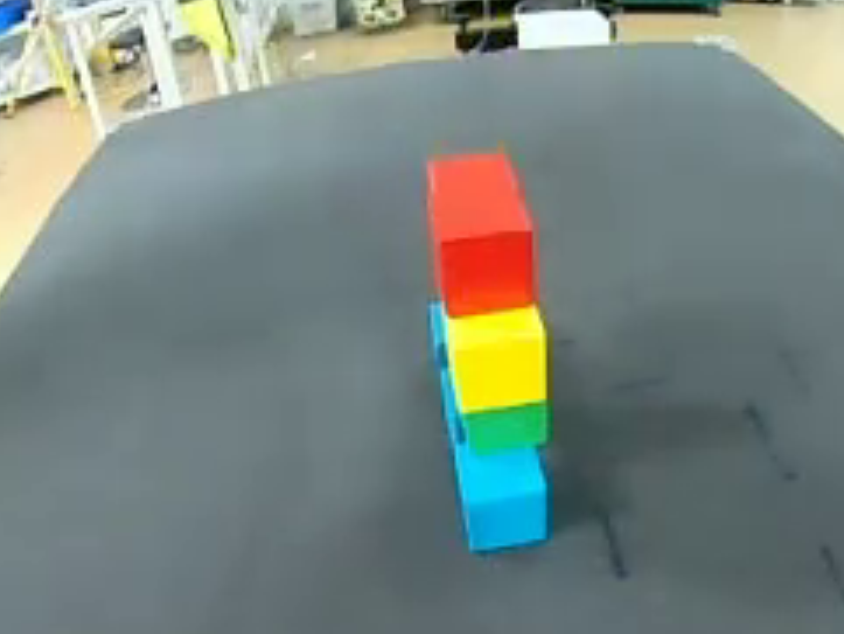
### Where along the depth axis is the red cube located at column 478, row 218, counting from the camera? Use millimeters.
226 mm

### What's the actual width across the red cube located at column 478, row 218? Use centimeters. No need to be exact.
3 cm

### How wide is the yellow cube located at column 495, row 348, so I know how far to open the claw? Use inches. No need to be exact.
1 in

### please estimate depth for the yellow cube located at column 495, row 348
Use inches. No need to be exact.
9 in

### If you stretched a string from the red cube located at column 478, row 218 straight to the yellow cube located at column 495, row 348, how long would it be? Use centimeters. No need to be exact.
4 cm

